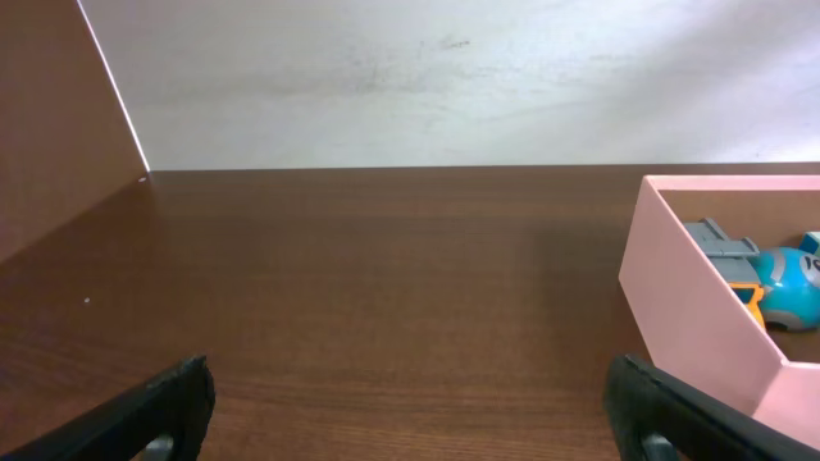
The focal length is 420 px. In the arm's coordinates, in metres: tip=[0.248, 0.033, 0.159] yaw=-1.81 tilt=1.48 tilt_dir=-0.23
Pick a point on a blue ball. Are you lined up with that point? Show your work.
Blue ball: pixel (787, 268)
Spot straight below the gripper: below the image
Offset right in the image ≈ 0.257 m
Offset up in the image ≈ 0.170 m
Image right, in the arm's axes = (cos(yaw), sin(yaw)) = (cos(-1.81), sin(-1.81)) = (-0.237, -0.972)
Image up, in the arm's axes = (-sin(yaw), cos(yaw)) = (0.972, -0.237)
Move = offset right × image right + offset up × image up = 0.257 × (-0.237, -0.972) + 0.170 × (0.972, -0.237) = (0.104, -0.290) m
Target = tip + move = (0.248, 0.033) + (0.104, -0.290) = (0.352, -0.257) m
Distance to move = √(0.104² + (-0.290)²) = 0.308 m
Lined up (within 0.02 m)? 0.308 ≥ 0.02, so no
